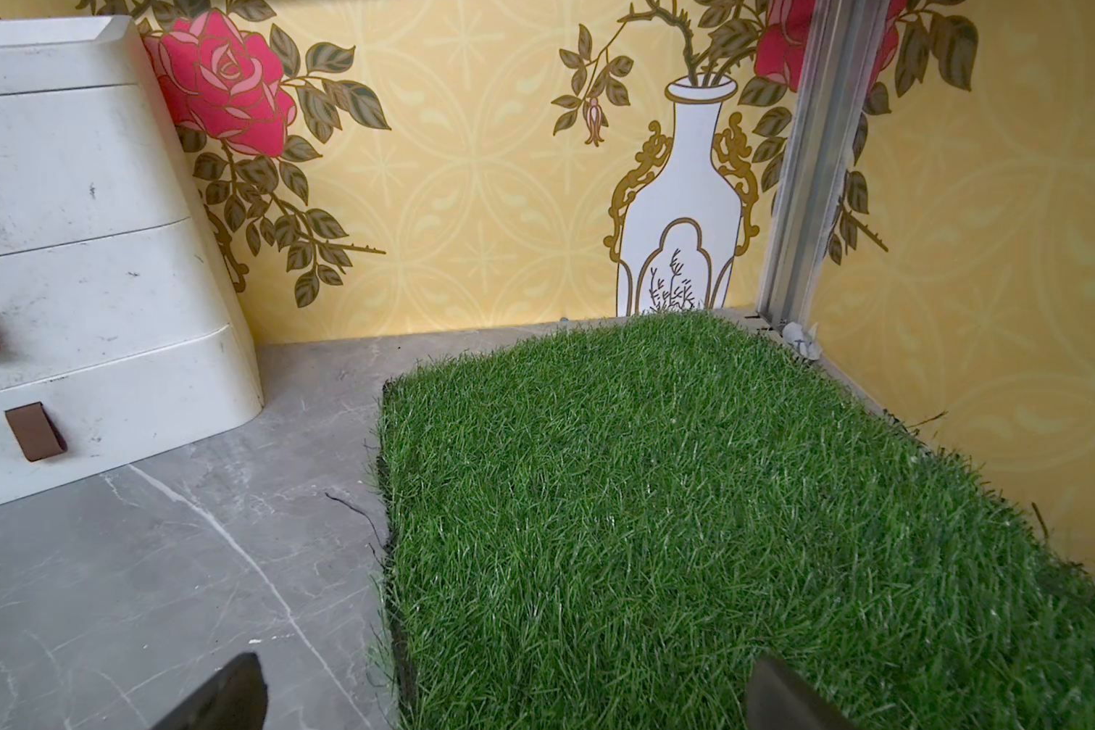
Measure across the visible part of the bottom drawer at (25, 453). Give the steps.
Actual size ≈ 7.5 cm
Edge pixels: (8, 388), (35, 491)
Size in pixels = √((35 - 8)² + (491 - 388)²) = 106 px
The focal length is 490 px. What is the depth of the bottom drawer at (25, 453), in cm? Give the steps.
Distance from the camera = focal length · actual size / size in pixels = 490 · 7.5 / 106 = 34.7 cm
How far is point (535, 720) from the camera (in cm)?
20.7
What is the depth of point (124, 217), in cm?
32.8
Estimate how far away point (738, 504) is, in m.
0.29
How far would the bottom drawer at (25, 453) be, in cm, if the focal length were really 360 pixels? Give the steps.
Distance from the camera = focal length · actual size / size in pixels = 360 · 7.5 / 106 = 25.5 cm
